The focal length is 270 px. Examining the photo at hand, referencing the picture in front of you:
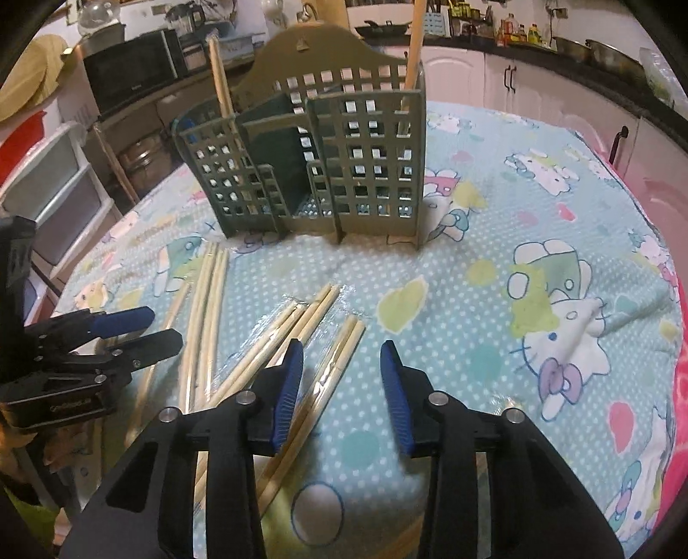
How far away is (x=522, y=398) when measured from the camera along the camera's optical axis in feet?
0.336

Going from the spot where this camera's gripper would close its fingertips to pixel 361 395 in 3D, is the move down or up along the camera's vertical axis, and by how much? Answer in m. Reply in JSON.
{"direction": "down", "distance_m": 0.020}

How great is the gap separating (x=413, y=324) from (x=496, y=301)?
54 millimetres

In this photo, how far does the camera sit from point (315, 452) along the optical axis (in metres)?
0.108

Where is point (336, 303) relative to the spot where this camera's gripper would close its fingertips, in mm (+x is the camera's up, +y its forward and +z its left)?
(24, 31, 4)

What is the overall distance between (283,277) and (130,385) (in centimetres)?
14.8

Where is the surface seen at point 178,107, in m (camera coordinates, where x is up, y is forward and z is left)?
(0.979, 1.016, 0.914)

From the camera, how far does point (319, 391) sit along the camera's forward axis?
0.127 m

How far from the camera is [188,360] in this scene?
0.482 feet

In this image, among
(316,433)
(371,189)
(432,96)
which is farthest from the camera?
(432,96)

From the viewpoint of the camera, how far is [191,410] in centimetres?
12.7

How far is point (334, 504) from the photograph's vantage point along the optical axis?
0.293 ft

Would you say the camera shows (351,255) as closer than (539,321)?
No

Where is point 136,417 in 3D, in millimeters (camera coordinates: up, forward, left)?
(-94, 123, 143)

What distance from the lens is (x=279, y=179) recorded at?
0.179 m

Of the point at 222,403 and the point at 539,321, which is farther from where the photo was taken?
the point at 539,321

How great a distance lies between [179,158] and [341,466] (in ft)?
3.924

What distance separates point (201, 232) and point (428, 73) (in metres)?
1.503

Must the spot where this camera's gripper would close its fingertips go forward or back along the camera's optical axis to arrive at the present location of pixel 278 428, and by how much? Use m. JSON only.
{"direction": "back", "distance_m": 0.058}

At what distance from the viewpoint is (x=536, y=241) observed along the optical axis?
0.158m

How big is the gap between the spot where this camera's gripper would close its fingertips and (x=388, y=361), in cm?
2.7

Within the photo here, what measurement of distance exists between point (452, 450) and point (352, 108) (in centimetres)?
15.8

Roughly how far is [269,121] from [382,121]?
0.067 meters

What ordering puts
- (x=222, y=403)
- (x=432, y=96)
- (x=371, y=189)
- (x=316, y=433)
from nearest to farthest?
(x=222, y=403), (x=316, y=433), (x=371, y=189), (x=432, y=96)

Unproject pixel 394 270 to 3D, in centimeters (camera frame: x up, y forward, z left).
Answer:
(0.8, 16.9, -3.4)

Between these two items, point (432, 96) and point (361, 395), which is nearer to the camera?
point (361, 395)

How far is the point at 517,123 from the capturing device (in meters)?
0.336
